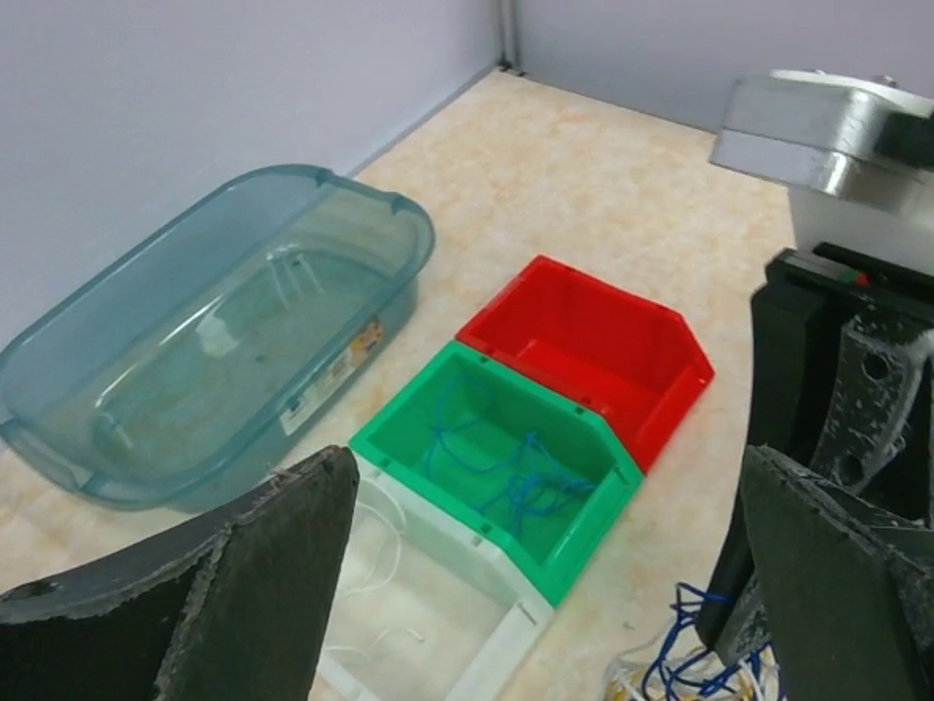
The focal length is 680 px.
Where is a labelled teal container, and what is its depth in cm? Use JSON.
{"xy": [158, 392], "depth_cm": 62.2}
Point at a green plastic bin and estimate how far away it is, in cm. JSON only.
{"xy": [518, 462], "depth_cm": 55.7}
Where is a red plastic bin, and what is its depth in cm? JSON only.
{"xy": [601, 344], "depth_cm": 60.8}
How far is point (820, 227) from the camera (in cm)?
19.6
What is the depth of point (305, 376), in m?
0.525
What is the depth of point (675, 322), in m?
0.547
